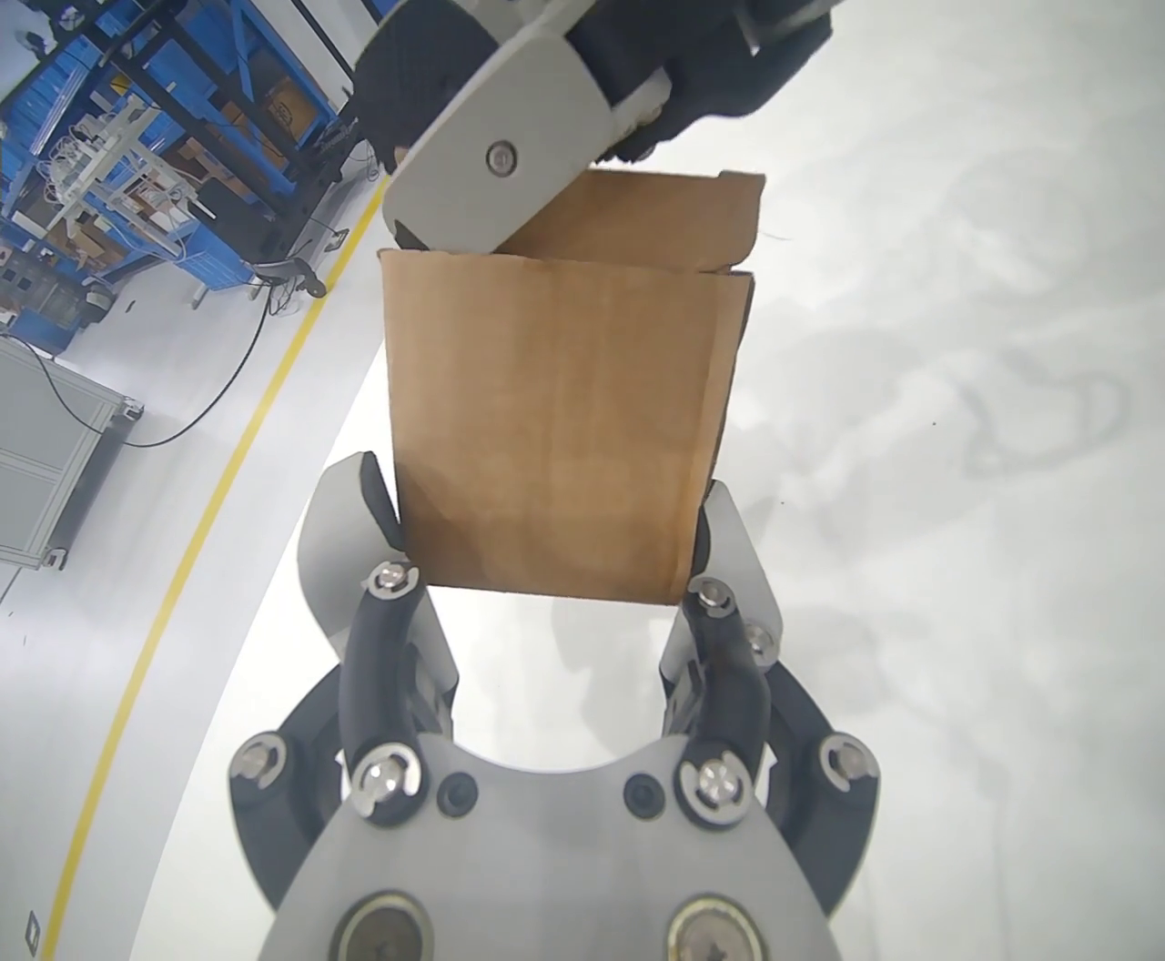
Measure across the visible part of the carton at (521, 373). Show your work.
Physical size ~ 8.0 cm
Edge pixels: (388, 363), (728, 391)
Size in pixels = sqrt((728 - 388)**2 + (391 - 363)**2) = 341 px
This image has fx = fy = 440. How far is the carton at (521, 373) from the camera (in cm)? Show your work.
Distance = focal length * physical size / size in pixels = 440 * 8.0 / 341 = 10.3 cm
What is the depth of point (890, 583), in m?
0.171
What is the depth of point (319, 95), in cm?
235.0
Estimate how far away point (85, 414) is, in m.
2.136
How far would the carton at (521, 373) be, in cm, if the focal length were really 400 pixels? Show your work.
Distance = focal length * physical size / size in pixels = 400 * 8.0 / 341 = 9.4 cm
